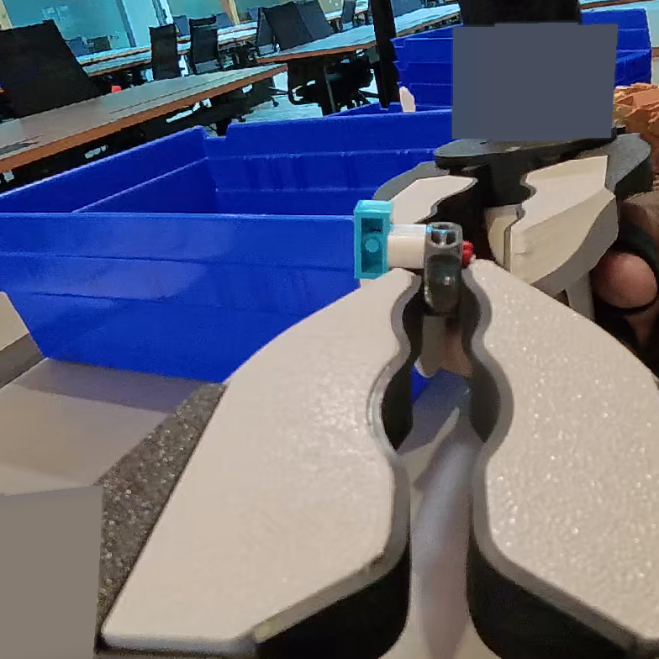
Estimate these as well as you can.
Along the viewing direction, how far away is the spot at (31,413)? roughly 41.1 centimetres
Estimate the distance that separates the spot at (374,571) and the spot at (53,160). roughly 235.4 centimetres
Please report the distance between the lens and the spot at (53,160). roughly 221.4 centimetres
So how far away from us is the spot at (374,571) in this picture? roughly 7.0 centimetres
